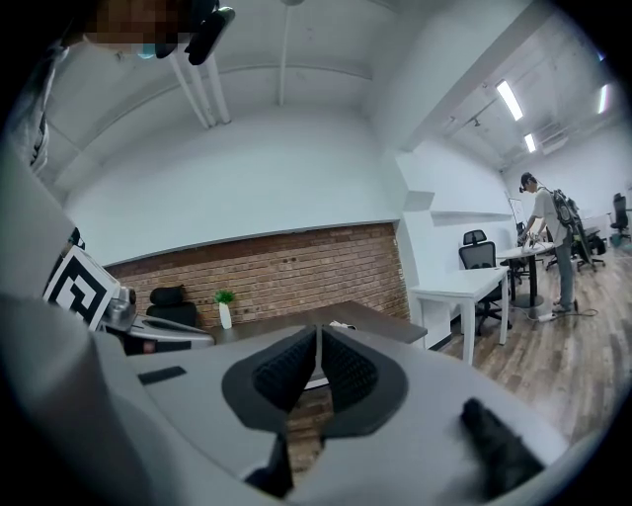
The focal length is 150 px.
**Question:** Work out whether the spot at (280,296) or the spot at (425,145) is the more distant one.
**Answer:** spot at (425,145)

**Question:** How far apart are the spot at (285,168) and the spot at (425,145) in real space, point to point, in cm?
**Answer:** 235

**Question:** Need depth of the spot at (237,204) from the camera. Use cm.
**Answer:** 112

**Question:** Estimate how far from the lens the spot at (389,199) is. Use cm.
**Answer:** 142

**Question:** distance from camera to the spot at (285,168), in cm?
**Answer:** 124

